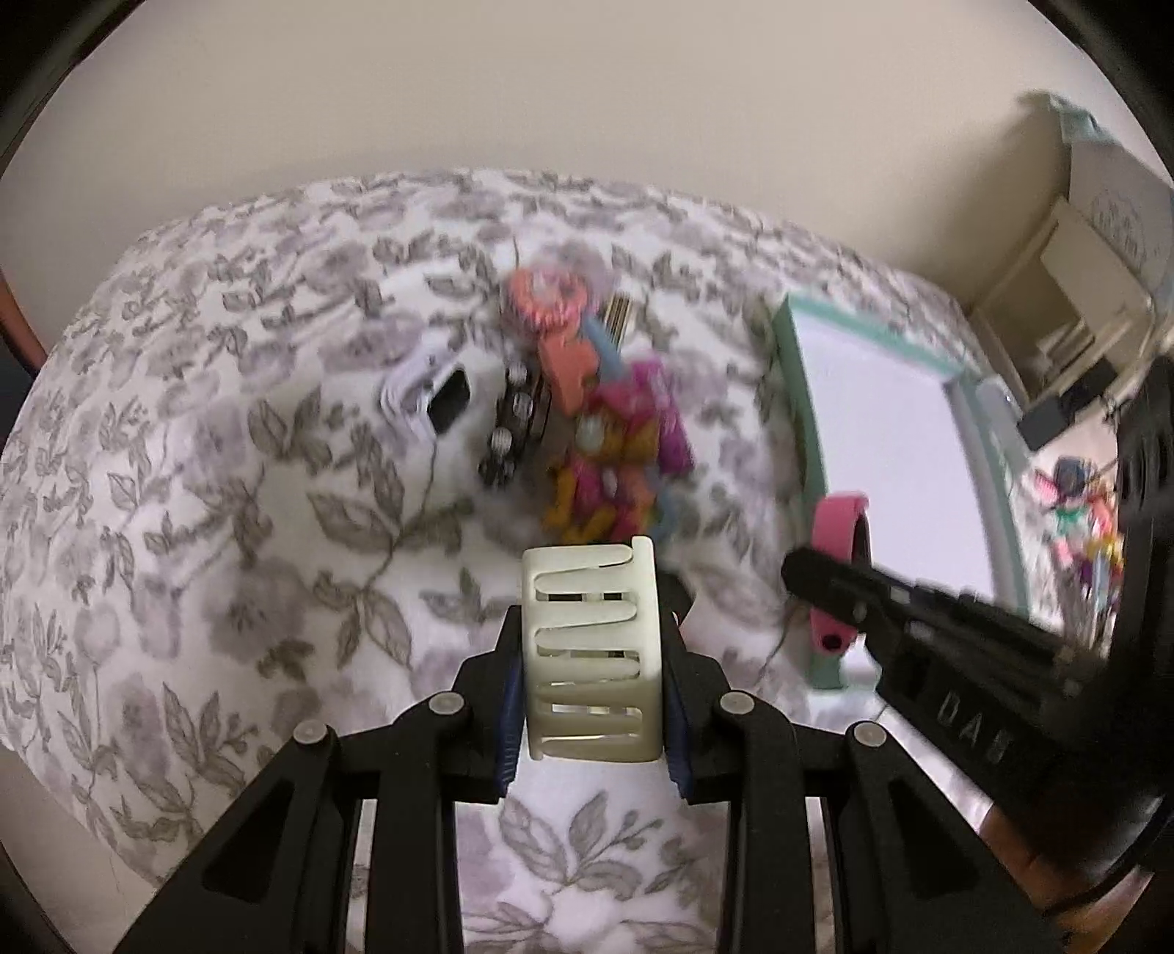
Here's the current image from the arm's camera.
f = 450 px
width of the cream slotted plastic cube (cm):
3.0
greater camera distance (the cream slotted plastic cube, the black toy car):
black toy car
width of the black toy car (cm):
2.5
the floral bedspread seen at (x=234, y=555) distance from viewpoint (cm):
20.2
